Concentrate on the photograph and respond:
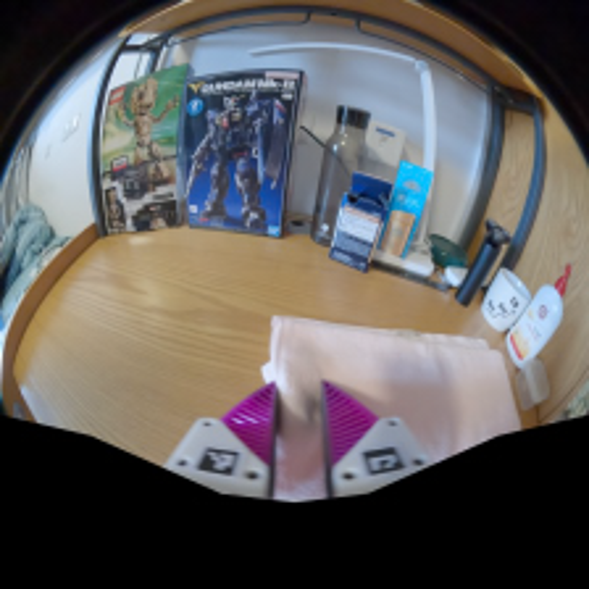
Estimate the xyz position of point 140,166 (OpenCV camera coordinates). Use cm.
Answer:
(-29.9, -24.6, 31.5)

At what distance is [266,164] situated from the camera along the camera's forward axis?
0.318 metres

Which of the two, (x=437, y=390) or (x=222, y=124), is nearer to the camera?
(x=437, y=390)

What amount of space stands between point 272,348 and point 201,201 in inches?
12.00

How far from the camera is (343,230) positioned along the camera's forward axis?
0.338 m

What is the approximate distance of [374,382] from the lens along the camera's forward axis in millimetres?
211

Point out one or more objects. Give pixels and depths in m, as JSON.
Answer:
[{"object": "towel", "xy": [369, 390], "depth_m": 0.203}, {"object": "bench", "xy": [145, 329], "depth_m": 0.225}]

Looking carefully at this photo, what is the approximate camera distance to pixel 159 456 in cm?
12.9

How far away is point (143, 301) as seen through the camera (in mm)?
258

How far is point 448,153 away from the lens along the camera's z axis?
378 millimetres

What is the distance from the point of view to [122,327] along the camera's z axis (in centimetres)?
22.1

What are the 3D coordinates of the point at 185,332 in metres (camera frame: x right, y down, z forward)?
(-0.122, 0.043, 0.234)

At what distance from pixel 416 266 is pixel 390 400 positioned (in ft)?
0.872

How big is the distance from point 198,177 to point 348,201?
258mm

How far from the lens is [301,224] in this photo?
0.468m

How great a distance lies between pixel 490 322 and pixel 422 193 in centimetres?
26.6

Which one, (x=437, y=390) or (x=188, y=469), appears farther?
(x=437, y=390)

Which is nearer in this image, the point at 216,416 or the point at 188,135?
the point at 216,416
